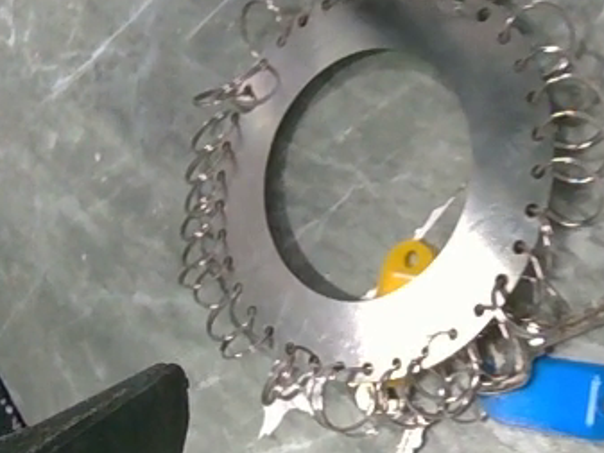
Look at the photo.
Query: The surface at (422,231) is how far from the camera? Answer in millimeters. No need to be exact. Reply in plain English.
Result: About 259 mm.
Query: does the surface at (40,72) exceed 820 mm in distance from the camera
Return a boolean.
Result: false
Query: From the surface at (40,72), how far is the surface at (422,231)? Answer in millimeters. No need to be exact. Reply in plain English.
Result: 227 mm
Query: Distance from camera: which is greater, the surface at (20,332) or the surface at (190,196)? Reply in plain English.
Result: The surface at (20,332), by depth.
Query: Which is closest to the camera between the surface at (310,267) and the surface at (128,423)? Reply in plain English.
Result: The surface at (128,423) sits closer.
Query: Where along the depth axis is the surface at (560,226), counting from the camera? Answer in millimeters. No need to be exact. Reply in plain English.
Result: 229 mm.
